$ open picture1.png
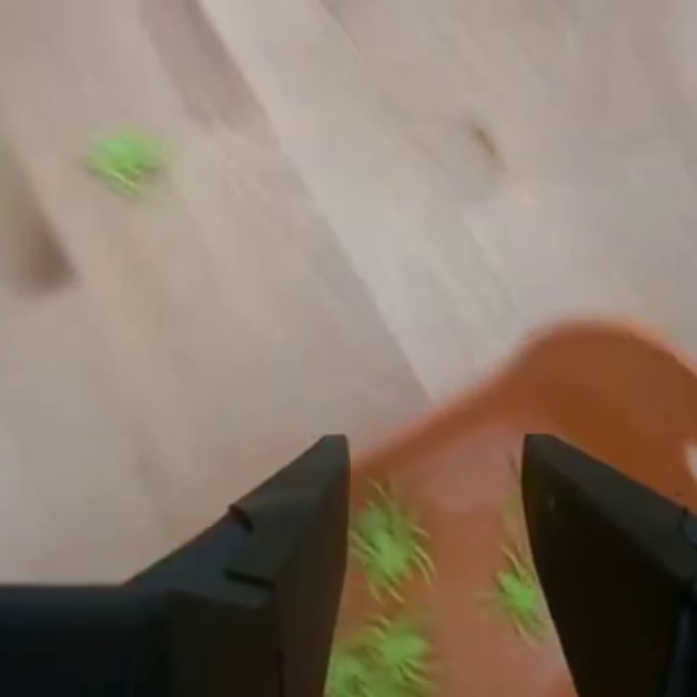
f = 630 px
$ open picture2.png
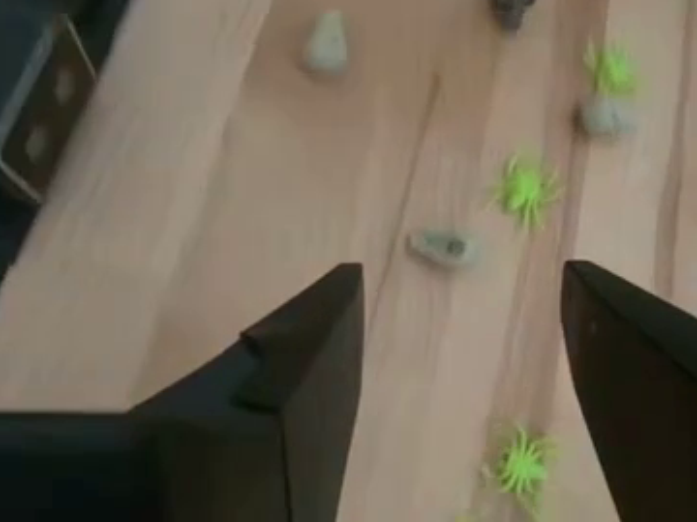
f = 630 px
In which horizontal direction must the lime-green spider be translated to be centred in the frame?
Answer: left
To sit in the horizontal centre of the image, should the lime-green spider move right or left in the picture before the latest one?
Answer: right
